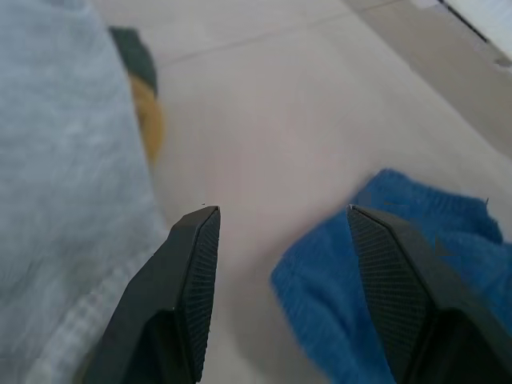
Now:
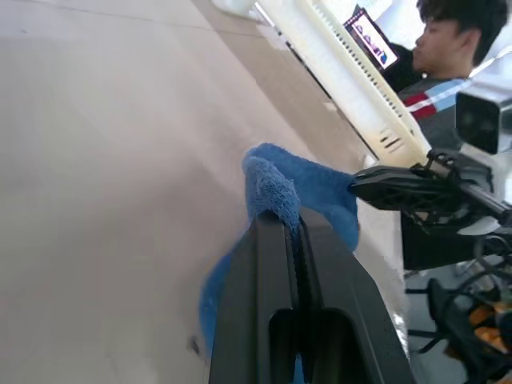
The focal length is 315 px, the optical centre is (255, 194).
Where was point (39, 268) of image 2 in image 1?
[240, 345]
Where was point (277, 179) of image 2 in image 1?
moved
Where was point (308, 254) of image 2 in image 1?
on the gripper
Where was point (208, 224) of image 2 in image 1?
hidden
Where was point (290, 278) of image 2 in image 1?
on the gripper
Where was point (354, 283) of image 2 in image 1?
on the gripper
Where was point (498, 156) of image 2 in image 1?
out of view
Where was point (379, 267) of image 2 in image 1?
out of view
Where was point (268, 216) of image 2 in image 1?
on the gripper
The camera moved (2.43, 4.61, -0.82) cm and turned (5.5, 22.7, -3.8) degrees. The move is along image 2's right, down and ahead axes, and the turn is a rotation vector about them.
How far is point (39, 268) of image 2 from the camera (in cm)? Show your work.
Same point in image 1: (240, 345)
Lens distortion: small
Corrected for the turn = (240, 345) rotated by (-5.5, -22.7, 3.8) degrees = (87, 399)
Shift in y = 399 − 268 = 131 px
Pixels from centre = 399 − 194 = 205 px
Depth = (focal length × move down − pixels from centre × move ahead) / shift = (315 × 4.61 − 205 × (-0.82)) / 131 = (1452.15 − (-168.1)) / 131 = 1620.25 / 131 = 12.4 cm
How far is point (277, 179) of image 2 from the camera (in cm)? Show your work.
Same point in image 1: it moved, so can't triangulate
Estimated depth ≈ 9.3 cm
